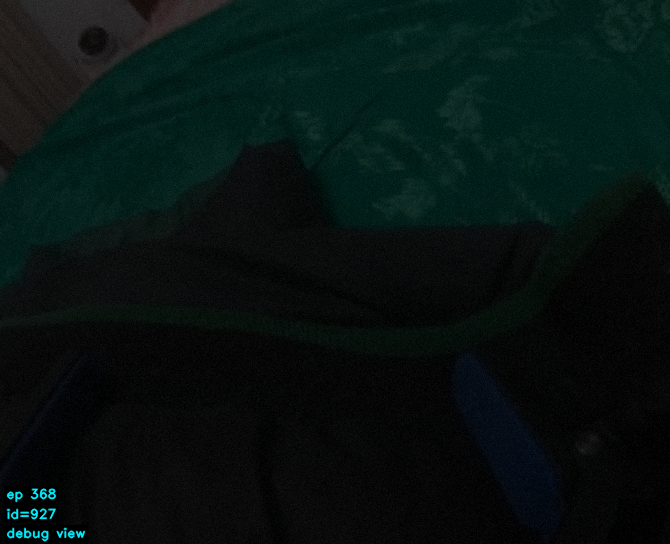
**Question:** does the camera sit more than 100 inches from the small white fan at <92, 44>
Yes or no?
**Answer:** no

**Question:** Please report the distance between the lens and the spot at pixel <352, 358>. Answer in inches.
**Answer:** 4.5 inches

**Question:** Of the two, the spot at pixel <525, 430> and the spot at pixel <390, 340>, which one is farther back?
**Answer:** the spot at pixel <390, 340>

